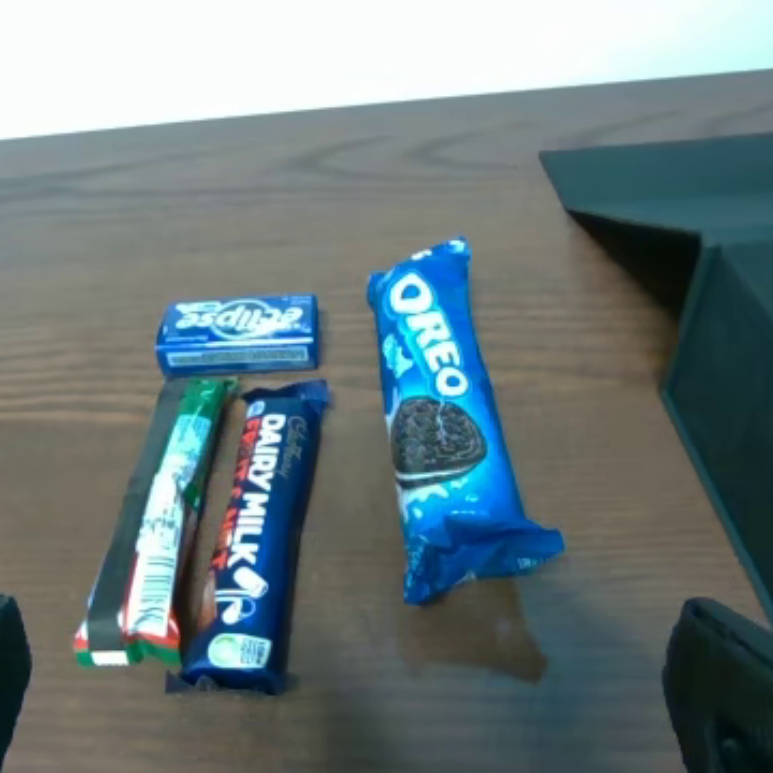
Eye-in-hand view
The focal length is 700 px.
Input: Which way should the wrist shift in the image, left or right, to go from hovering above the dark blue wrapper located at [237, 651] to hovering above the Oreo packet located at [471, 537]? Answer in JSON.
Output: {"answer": "right"}
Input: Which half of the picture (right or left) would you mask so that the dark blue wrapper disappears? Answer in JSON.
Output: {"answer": "left"}
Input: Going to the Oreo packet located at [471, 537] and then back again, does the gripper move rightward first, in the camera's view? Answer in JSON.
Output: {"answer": "yes"}
